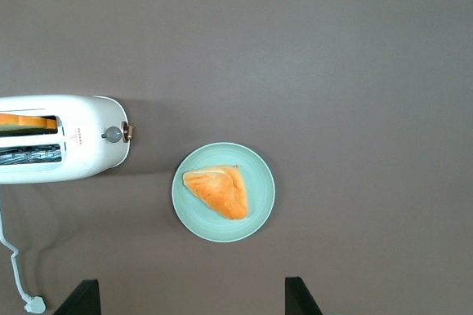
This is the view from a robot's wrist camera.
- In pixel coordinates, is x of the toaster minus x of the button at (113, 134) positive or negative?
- negative
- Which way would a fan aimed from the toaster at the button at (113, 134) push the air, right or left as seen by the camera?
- right
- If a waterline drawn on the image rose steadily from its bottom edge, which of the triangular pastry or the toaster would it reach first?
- the triangular pastry
